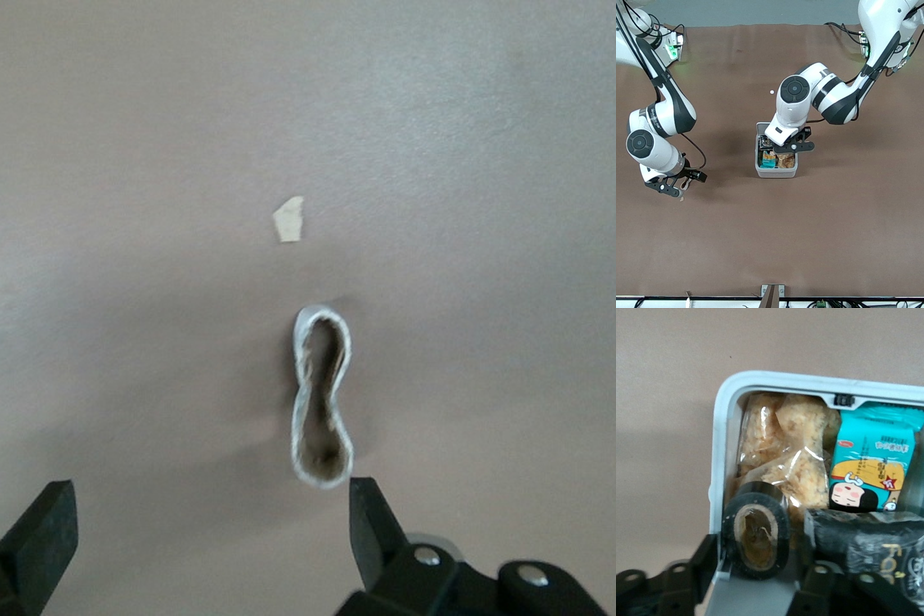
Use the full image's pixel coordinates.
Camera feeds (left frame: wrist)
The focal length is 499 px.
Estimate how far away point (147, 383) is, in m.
0.212
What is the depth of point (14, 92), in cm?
19.4
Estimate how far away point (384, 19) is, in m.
0.181
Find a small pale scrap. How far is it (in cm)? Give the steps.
Location: (288, 219)
Opposite edges: (288, 201), (288, 241)
Apparent size = 241 - 201 = 40 px
True size: about 1.6 cm
Depth = focal length * true size / apparent size = 499 * 1.6 / 40 = 20.0 cm
